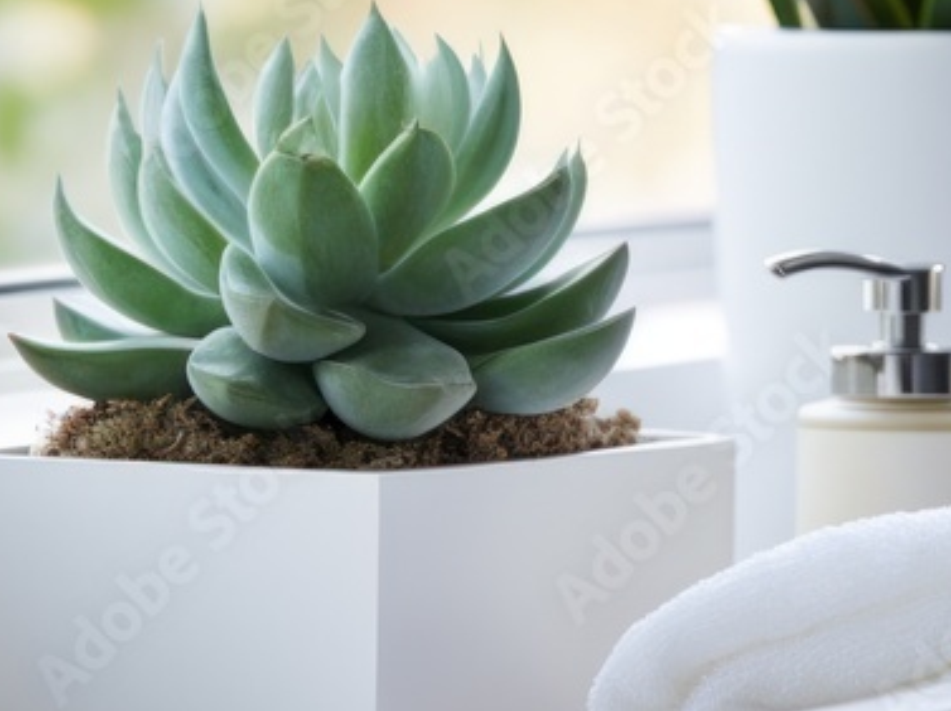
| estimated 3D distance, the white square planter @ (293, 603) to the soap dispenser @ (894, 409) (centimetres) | 19 |
